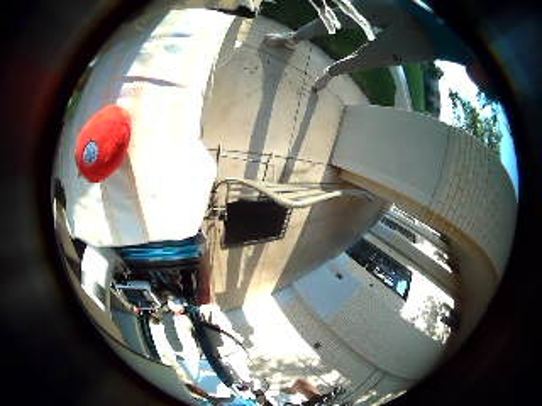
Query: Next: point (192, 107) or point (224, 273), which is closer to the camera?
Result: point (192, 107)
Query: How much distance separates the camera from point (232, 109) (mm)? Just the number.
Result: 724
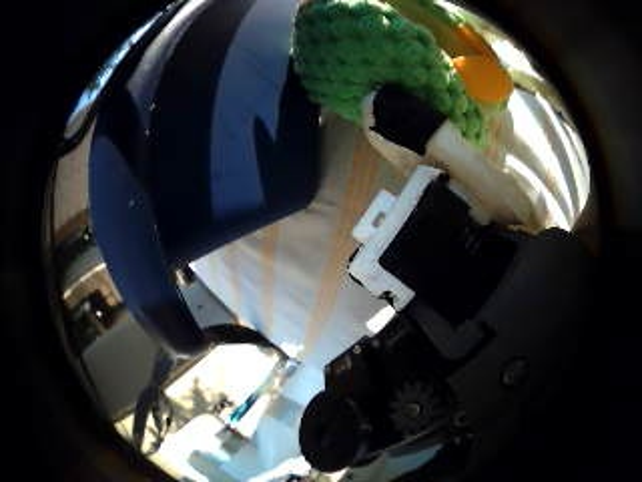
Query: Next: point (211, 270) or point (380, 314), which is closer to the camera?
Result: point (380, 314)
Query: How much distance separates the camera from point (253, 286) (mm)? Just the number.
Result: 176
